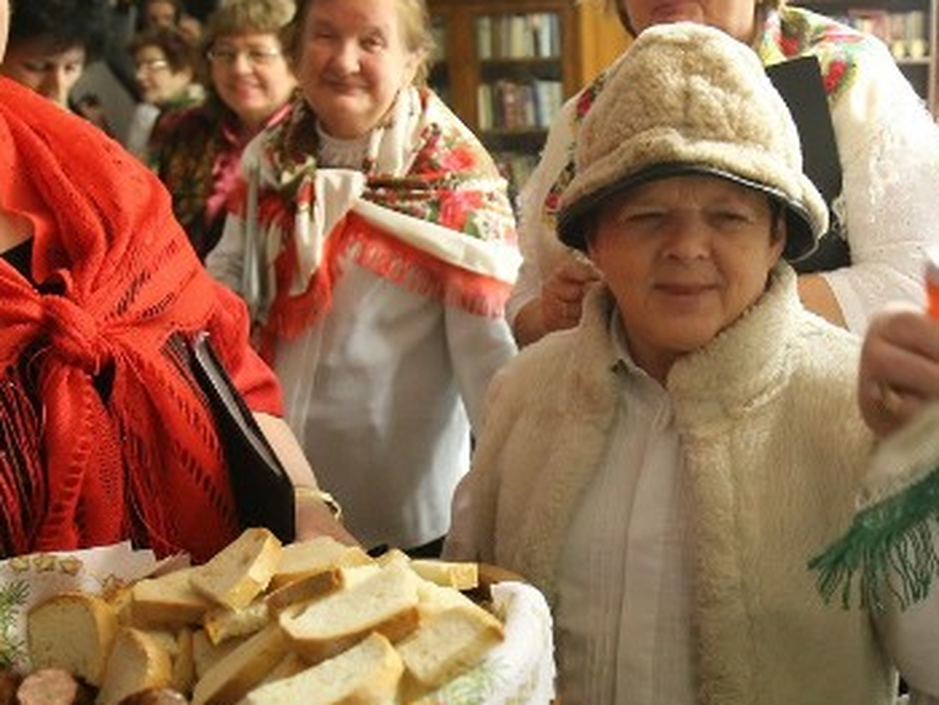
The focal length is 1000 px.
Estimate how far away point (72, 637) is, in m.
0.808
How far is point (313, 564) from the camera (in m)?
0.896
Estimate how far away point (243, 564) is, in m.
0.861
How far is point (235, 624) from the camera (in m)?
0.813
